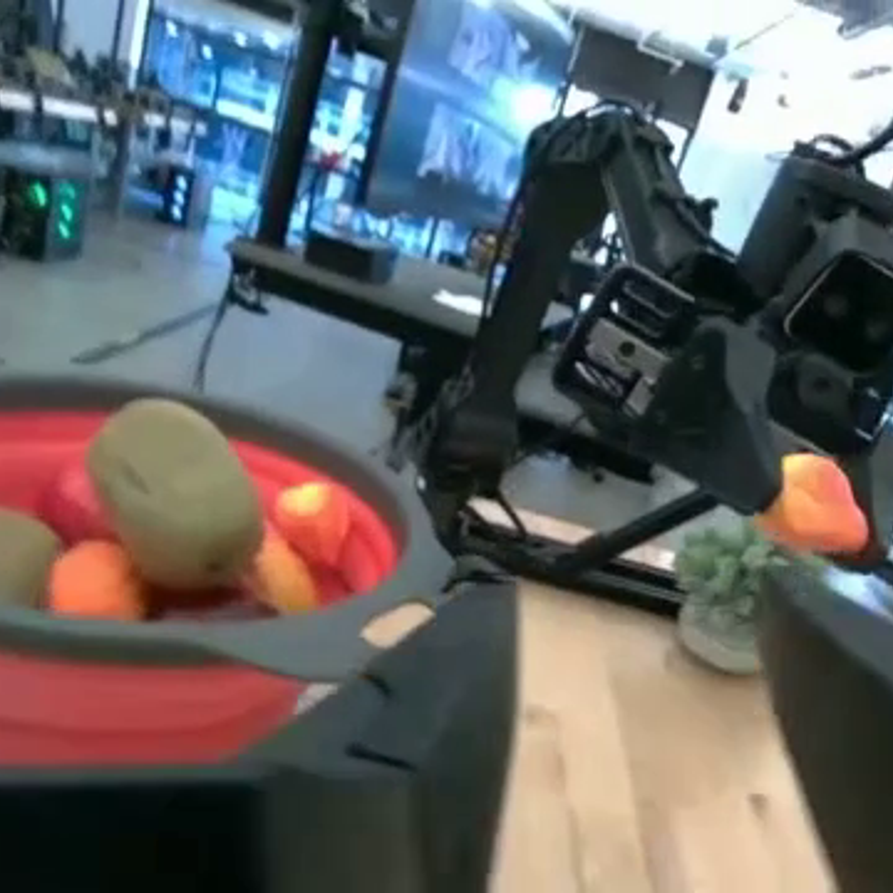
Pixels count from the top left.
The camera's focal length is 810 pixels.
The bowl at pixel [23, 685]: how far in front of the fingers, along the direction the hand points?
7.7 centimeters.
pointing at the bowl at pixel [23, 685]: required horizontal and vertical move
15.1 centimeters to the left / 7.2 centimeters down.
